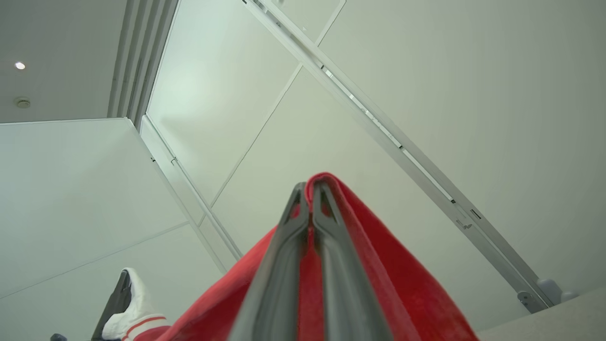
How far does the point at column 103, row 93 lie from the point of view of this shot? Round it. 121 cm
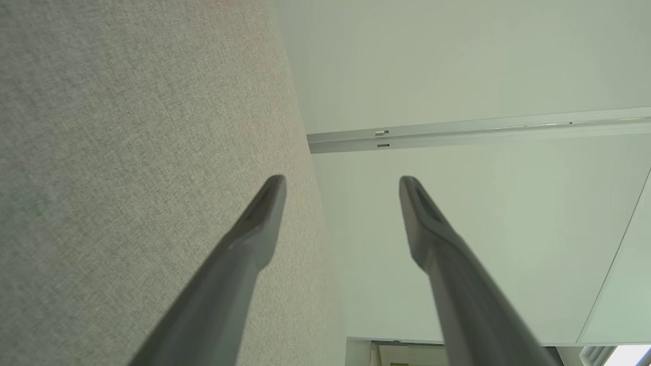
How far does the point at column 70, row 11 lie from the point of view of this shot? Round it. 11 cm
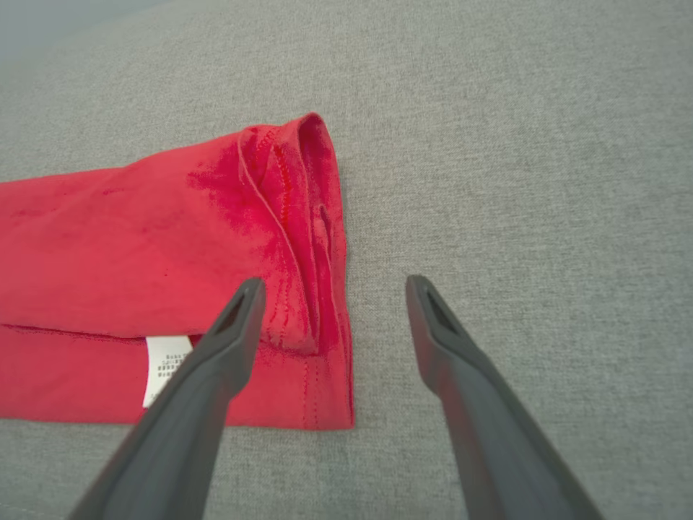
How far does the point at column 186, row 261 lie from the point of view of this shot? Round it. 15 cm
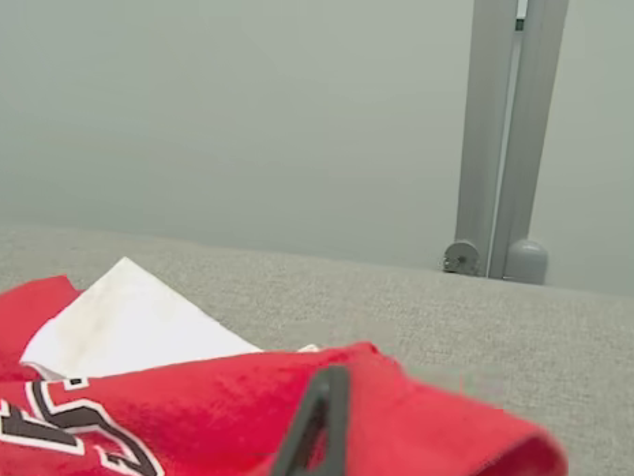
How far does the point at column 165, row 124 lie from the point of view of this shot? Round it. 67 cm
